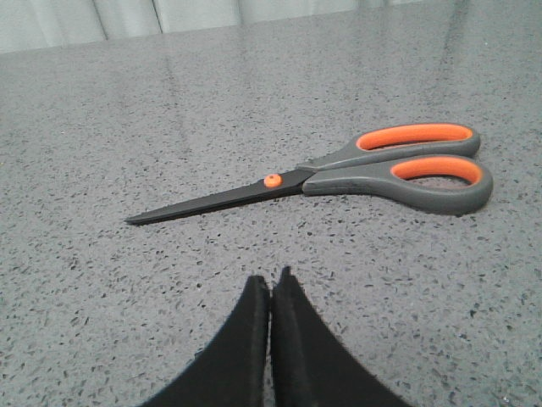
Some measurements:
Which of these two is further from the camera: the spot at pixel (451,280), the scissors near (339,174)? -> Comparing the spot at pixel (451,280) with the scissors near (339,174), the object at greater depth is the scissors near (339,174).
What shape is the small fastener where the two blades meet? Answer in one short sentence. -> It is round.
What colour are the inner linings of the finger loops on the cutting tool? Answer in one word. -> Orange
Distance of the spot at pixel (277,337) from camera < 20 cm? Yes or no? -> Yes.
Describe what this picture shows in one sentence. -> A closed pair of scissors with grey and orange handles lies on a speckled grey surface, with dark gripper tips at the bottom edge.
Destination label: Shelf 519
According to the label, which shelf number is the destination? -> Shelf 519
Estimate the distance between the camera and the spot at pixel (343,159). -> The distance between the lens and the spot at pixel (343,159) is 23.5 cm.
